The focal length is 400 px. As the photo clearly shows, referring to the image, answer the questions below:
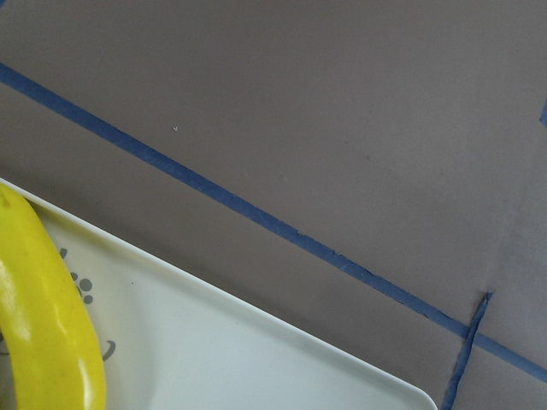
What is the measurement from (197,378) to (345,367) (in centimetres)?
10.3

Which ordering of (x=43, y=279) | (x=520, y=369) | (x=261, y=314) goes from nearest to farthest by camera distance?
(x=43, y=279)
(x=261, y=314)
(x=520, y=369)

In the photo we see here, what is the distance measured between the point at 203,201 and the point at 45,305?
0.351ft

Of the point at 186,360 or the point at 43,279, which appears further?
the point at 186,360

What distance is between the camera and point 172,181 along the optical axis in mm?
257

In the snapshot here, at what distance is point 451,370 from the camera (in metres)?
0.307

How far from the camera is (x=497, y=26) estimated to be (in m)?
0.358

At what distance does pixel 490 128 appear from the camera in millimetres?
343

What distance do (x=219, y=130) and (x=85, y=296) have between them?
0.134m

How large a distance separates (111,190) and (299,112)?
14.0 centimetres

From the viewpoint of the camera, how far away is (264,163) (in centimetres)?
27.8

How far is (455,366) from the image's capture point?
1.012ft

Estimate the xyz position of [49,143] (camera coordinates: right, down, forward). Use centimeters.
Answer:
(-13.5, -3.8, 23.8)

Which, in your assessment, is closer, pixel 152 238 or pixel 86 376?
pixel 86 376

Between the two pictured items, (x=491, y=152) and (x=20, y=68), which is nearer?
(x=20, y=68)

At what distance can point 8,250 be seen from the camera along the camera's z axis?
19.8cm

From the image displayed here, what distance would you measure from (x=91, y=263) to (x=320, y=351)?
0.159m

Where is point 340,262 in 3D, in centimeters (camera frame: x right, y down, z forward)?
(4.8, 4.0, 28.7)

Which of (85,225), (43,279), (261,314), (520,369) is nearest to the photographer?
(43,279)

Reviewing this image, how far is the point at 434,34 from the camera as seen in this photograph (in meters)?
0.334

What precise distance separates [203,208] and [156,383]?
111 mm

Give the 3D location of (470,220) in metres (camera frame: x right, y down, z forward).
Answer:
(0.162, 0.011, 0.327)

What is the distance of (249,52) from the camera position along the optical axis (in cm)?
28.2
